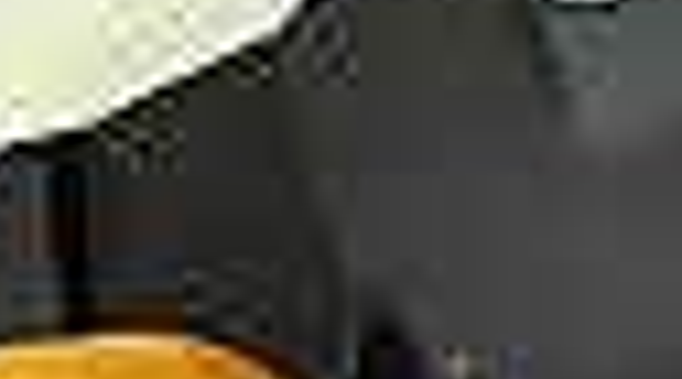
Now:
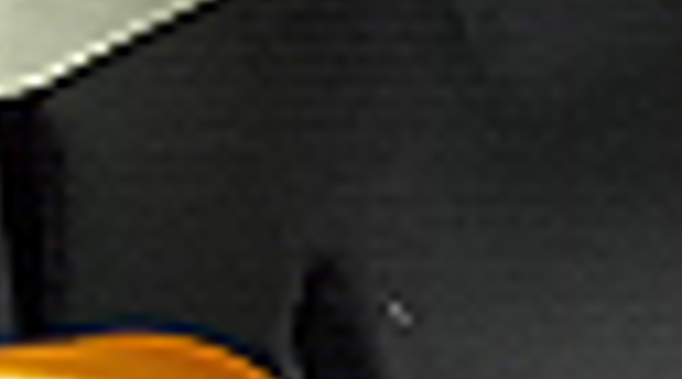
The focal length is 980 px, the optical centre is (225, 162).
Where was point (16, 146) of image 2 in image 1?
[70, 184]
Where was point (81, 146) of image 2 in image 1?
[135, 186]
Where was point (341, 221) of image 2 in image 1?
[401, 269]
